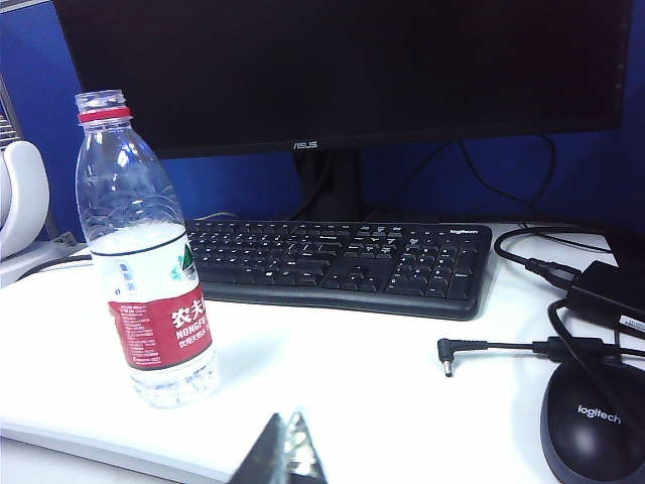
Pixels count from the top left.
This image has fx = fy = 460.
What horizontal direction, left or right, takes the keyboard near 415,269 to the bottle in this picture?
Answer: left
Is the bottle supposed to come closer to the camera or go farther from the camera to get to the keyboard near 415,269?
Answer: farther
